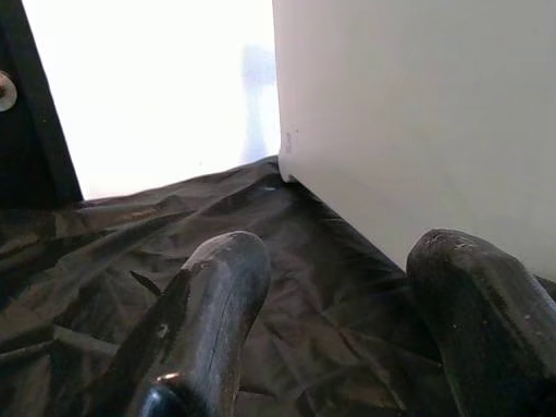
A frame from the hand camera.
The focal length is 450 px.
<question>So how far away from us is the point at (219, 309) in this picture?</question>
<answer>Around 70 mm</answer>
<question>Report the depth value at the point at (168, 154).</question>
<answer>Around 702 mm</answer>
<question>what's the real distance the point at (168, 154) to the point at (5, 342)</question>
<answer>Around 417 mm</answer>
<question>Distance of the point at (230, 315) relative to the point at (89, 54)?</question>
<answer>Around 636 mm</answer>
